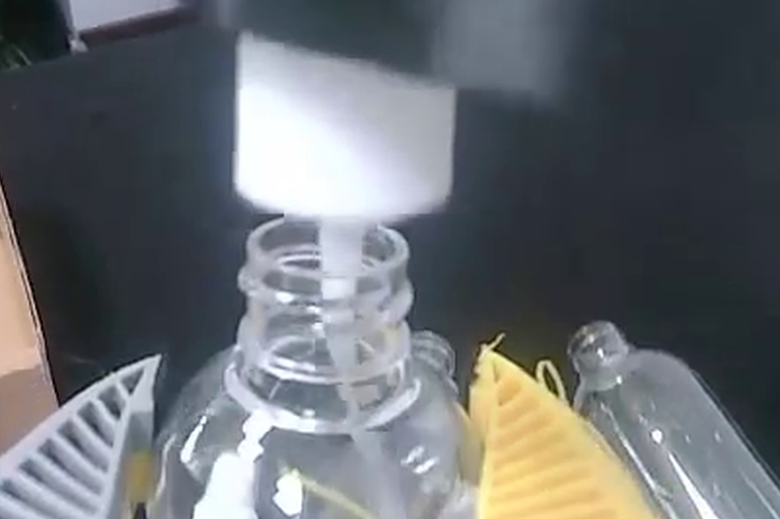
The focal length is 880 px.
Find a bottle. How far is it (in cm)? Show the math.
Position in the image: (321, 420)
Edges: (158, 461), (457, 474)
Span in pixels = sqrt((457 - 158)^2 + (474 - 461)^2) = 299 px
True span: about 3.8 cm
Distance = focal length * true span / span in pixels = 880 * 3.8 / 299 = 11.2 cm
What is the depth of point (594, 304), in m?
0.363
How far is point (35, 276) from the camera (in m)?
0.386
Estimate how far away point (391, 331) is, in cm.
10.6
